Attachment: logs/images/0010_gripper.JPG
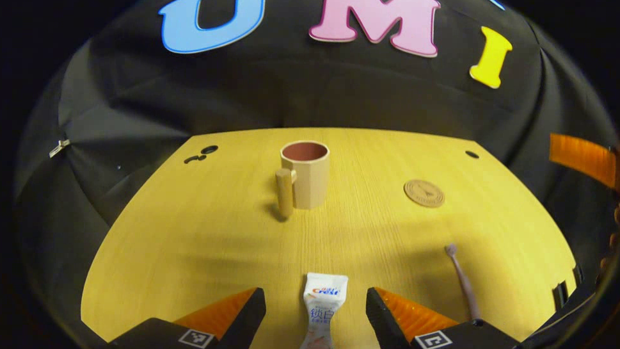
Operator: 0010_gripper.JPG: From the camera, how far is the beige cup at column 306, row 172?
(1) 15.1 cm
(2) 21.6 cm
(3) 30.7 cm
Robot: (3)
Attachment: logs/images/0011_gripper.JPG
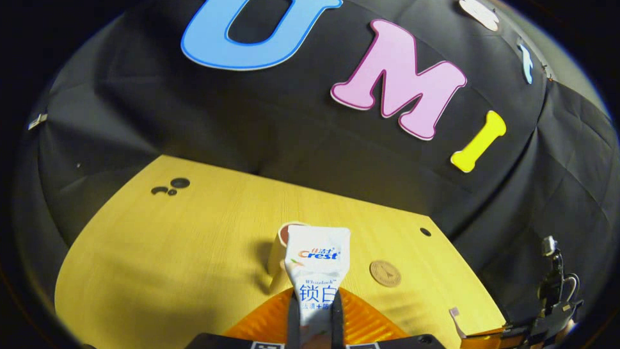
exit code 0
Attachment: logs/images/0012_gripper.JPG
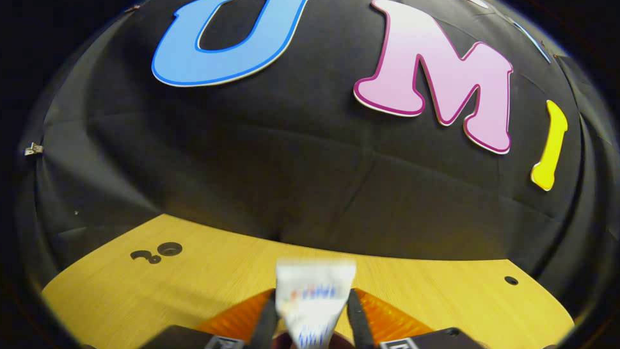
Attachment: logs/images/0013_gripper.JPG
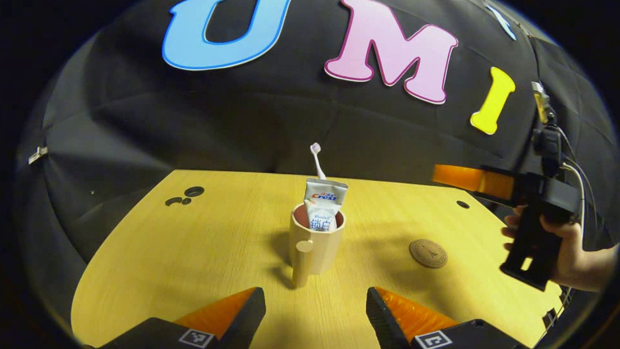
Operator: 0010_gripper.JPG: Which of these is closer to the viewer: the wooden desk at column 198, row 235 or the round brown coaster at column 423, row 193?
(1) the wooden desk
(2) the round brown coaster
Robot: (1)
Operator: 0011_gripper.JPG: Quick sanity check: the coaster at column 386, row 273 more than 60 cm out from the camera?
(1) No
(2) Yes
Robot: (1)
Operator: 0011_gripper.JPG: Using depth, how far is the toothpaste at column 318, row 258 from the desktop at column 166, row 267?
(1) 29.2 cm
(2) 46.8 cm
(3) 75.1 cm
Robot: (1)
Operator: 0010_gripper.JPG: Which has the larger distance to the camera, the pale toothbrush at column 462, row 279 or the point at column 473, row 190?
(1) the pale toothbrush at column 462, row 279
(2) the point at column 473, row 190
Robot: (2)
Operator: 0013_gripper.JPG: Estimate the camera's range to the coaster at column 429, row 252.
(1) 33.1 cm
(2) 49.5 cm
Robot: (1)
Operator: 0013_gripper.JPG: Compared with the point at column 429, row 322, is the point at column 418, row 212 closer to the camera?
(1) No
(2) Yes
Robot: (1)
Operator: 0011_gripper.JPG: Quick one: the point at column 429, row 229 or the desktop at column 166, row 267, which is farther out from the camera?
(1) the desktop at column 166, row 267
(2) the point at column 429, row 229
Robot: (2)
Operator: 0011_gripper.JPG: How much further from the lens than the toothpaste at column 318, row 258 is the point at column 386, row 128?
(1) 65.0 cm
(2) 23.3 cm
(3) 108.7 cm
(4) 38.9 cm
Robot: (4)
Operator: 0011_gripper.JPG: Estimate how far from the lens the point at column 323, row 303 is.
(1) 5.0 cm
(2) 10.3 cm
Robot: (2)
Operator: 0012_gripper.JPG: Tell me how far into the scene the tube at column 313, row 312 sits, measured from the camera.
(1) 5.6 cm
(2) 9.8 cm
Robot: (2)
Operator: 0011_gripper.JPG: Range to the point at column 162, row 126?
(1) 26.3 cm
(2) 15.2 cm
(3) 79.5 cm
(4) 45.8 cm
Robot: (4)
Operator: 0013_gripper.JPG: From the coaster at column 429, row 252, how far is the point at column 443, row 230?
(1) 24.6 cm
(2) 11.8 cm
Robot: (2)
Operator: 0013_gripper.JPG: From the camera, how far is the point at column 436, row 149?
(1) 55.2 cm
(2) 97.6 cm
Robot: (1)
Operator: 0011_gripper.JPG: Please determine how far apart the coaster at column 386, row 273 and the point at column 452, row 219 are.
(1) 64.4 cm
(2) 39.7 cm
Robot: (1)
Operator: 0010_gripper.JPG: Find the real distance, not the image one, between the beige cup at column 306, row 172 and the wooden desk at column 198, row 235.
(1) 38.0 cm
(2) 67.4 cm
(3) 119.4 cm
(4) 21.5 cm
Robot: (4)
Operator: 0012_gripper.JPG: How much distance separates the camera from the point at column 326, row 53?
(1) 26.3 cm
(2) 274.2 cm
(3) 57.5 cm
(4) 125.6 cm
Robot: (1)
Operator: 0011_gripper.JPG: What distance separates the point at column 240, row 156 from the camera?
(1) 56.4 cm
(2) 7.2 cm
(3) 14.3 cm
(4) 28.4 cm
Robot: (1)
